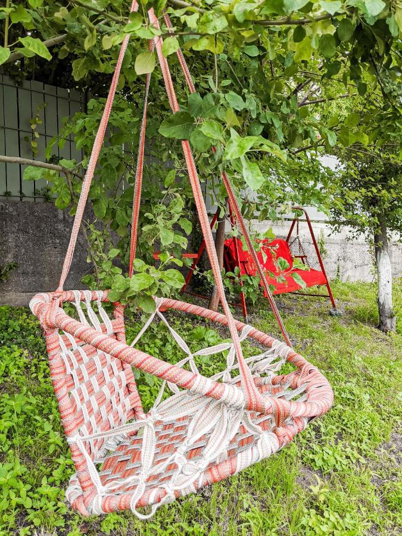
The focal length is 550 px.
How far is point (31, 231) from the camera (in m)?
4.345
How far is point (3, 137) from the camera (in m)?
4.205
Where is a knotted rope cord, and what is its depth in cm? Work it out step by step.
Pixel: (208, 234)
Edge pixels: (151, 8), (255, 410)
Size in pixels = √((255 - 151)² + (410 - 8)²) = 415 px
Real size ≈ 119.6 cm
Depth = focal length × real size / size in pixels = 550 × 119.6 / 415 = 158.5 cm
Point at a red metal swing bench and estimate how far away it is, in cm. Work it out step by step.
Pixel: (270, 263)
Edge pixels: (185, 254), (324, 269)
Size in pixels = √((324 - 185)² + (269 - 254)²) = 140 px
Real size ≈ 124.1 cm
Depth = focal length × real size / size in pixels = 550 × 124.1 / 140 = 487.5 cm
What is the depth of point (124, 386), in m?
2.079
